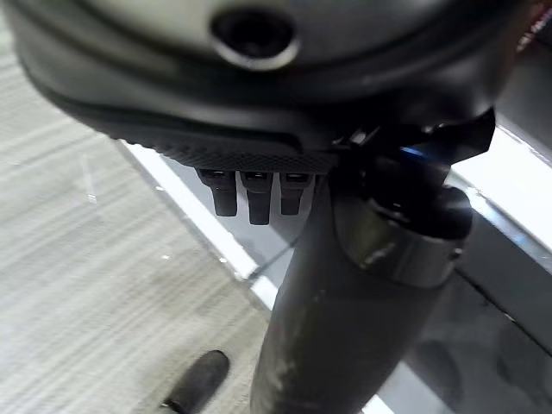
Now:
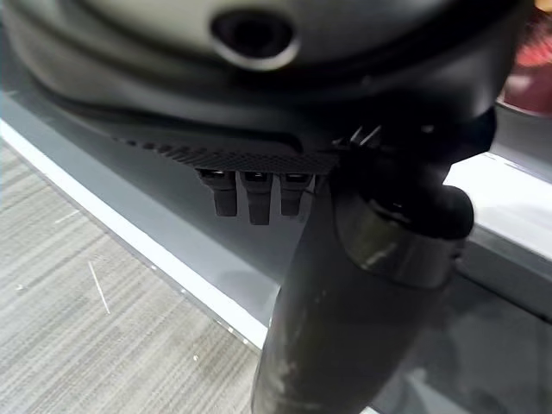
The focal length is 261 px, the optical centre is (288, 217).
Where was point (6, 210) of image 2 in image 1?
[7, 87]
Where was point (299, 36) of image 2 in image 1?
on the gripper
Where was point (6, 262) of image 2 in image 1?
[3, 136]
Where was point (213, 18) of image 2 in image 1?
on the gripper
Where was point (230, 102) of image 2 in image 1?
on the gripper
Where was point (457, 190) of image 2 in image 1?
on the gripper
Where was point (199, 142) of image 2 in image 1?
on the gripper
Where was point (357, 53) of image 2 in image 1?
on the gripper
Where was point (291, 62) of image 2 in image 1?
on the gripper
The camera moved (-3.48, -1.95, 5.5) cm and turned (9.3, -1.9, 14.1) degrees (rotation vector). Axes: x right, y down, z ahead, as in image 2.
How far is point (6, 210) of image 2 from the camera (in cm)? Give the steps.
Same point in image 1: (7, 87)
Lens distortion: too large to triangulate
Depth ≈ 53.6 cm
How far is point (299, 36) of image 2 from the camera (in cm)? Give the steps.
Same point in image 1: it moves with the camera, so can't triangulate
Depth ≈ 4.3 cm
